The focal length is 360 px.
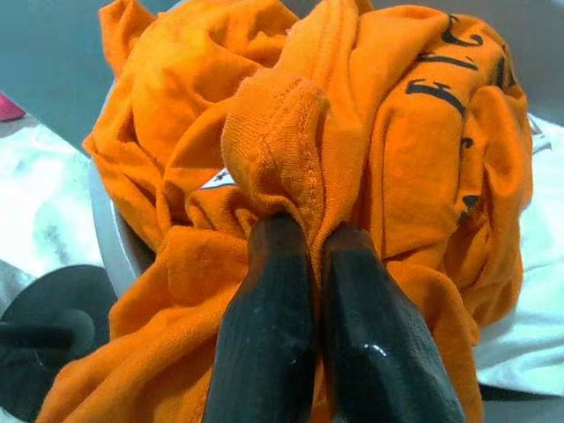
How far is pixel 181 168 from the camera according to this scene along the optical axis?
149 mm

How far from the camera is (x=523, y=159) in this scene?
12.1 centimetres

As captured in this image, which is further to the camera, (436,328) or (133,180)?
(133,180)

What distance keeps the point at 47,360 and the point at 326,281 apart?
0.802 metres

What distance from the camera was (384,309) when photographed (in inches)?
2.41

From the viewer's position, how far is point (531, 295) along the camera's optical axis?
0.540ft

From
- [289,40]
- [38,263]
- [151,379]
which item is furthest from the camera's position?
[38,263]

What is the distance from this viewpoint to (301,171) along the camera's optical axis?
0.088 metres

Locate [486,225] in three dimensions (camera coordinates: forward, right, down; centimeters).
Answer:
(12.1, 7.0, 0.4)

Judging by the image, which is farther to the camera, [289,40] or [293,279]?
[289,40]

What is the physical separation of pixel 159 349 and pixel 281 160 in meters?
0.057

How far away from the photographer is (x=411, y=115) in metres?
0.114

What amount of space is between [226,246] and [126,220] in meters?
0.096

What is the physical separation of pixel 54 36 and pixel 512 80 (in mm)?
278

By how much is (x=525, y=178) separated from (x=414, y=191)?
0.159 ft

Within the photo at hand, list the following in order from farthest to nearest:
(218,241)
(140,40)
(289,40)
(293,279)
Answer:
(140,40), (289,40), (218,241), (293,279)

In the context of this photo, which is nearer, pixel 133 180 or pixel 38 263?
pixel 133 180

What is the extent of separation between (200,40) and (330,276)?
0.134 metres

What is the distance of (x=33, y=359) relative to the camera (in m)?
0.660

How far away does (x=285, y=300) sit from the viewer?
6.2 cm

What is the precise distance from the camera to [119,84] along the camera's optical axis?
176 millimetres

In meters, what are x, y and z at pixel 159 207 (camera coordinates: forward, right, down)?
(0.157, -0.056, -0.002)

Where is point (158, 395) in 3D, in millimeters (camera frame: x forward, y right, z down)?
(91, -33, 47)
